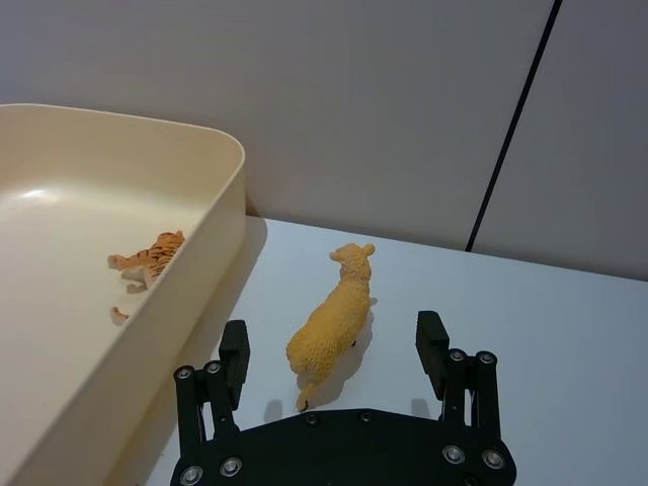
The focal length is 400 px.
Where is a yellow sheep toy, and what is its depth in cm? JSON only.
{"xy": [339, 305], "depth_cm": 21.5}
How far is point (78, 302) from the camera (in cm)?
27.3
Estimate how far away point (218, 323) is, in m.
0.267
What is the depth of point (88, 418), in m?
0.156
